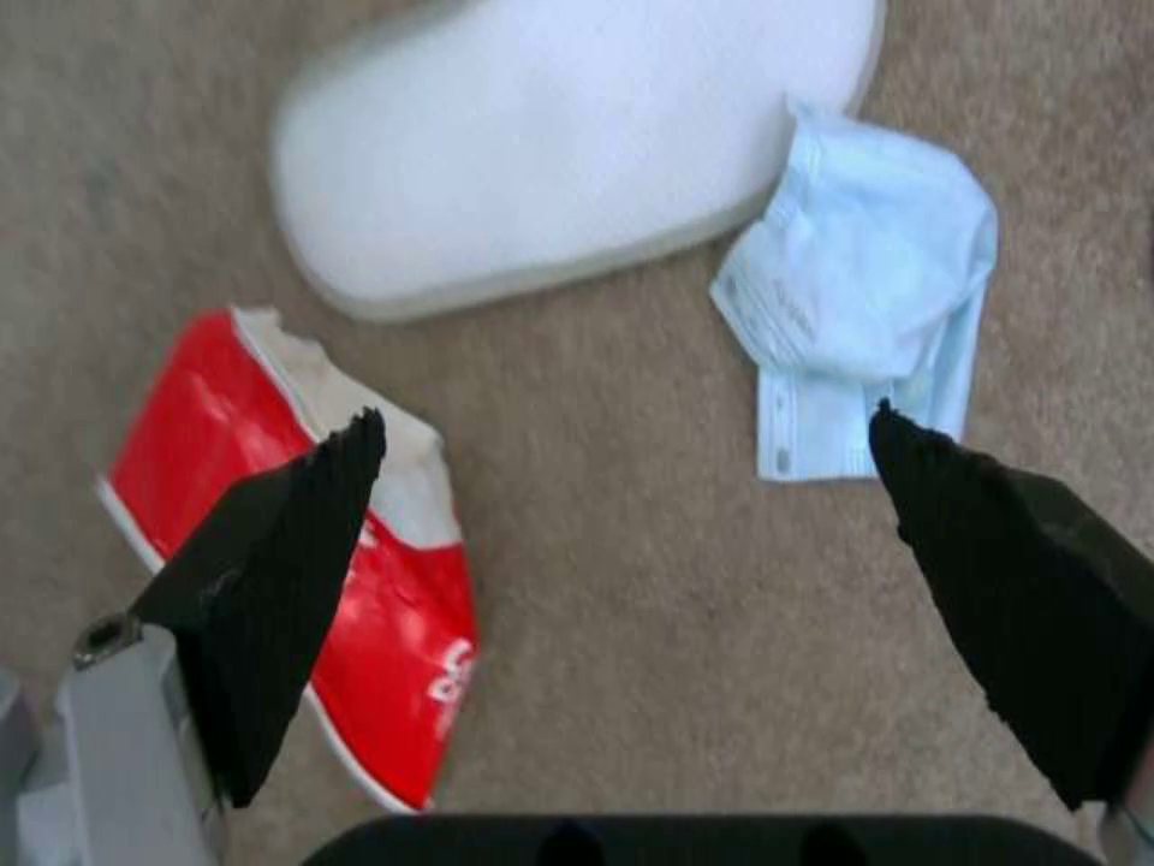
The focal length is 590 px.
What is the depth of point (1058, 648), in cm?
8.0
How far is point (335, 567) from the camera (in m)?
0.105
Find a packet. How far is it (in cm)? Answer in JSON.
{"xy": [391, 638], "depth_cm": 21.6}
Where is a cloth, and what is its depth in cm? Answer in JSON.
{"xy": [866, 277], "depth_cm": 23.5}
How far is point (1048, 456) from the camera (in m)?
0.242
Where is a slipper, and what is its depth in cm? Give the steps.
Position in the image: (565, 144)
Edge pixels: (272, 195), (876, 53)
Size in the image = sqrt((876 - 272)**2 + (195 - 53)**2) = 620 px
True size ~ 26.7 cm
Distance = focal length * true size / size in the image = 590 * 26.7 / 620 = 25.4 cm
